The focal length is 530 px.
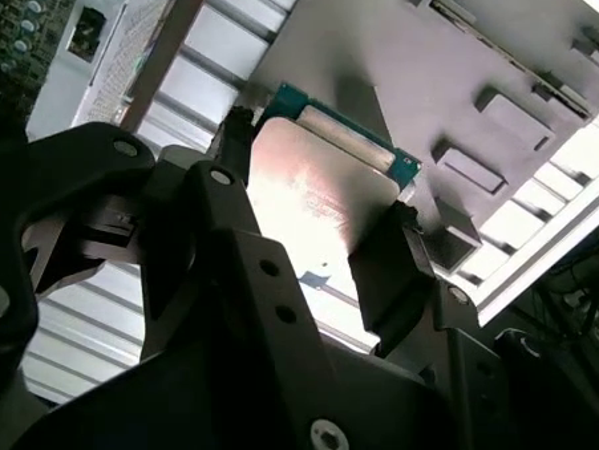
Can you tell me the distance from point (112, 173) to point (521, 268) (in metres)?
0.439

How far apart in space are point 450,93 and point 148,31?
0.690 ft

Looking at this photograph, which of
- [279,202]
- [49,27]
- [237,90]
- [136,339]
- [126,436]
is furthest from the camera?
[136,339]

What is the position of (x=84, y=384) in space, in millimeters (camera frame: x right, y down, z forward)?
(-228, 169, 548)

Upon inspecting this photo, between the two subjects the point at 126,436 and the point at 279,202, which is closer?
the point at 126,436

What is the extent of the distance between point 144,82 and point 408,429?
328 millimetres

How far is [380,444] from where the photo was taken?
73mm

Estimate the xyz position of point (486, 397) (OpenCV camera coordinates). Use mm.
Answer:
(30, 28, 87)

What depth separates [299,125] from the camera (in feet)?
0.446

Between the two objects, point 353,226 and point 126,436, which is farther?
point 353,226

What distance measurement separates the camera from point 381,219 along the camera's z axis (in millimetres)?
150

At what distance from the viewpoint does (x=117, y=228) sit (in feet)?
0.338

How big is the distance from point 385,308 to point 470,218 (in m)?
0.320

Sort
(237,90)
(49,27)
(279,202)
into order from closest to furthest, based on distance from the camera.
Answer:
(279,202) < (49,27) < (237,90)

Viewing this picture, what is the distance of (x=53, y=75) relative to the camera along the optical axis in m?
0.200

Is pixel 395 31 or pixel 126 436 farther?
pixel 395 31

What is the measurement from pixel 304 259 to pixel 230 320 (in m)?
0.077

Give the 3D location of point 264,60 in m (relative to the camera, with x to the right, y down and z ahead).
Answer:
(-0.024, -0.114, 0.363)

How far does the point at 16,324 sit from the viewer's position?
6.1 centimetres

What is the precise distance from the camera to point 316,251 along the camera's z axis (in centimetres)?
15.4

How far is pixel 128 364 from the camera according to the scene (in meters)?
0.531

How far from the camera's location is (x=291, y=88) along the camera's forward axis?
0.436ft
